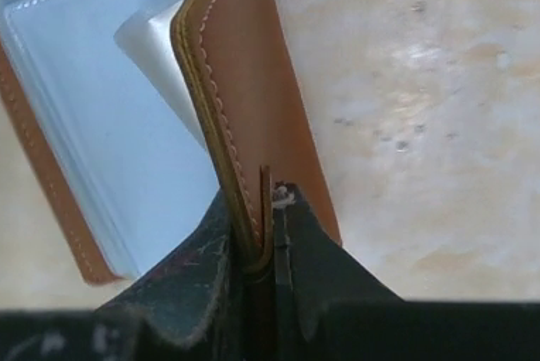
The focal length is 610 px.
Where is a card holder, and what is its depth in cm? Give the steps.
Pixel: (69, 7)
Opposite edges: (23, 145), (291, 69)
Apparent size = sqrt((291 - 23)^2 + (145 - 69)^2) = 279 px
Real size: about 8.6 cm
Depth = focal length * real size / apparent size = 610 * 8.6 / 279 = 18.8 cm
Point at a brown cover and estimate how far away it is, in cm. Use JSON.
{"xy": [256, 109], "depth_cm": 14.7}
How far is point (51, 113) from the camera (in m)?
0.183
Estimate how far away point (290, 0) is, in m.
0.176
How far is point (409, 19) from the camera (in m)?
0.179
